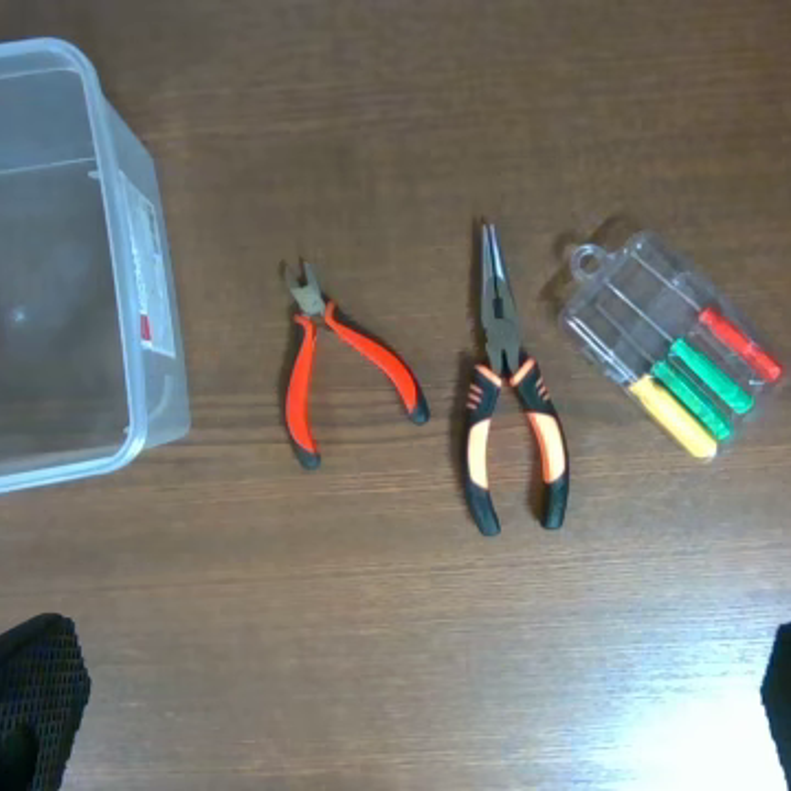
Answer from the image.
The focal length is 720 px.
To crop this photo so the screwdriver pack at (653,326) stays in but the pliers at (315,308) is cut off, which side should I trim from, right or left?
left
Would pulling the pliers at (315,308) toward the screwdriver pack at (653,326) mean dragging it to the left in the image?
no
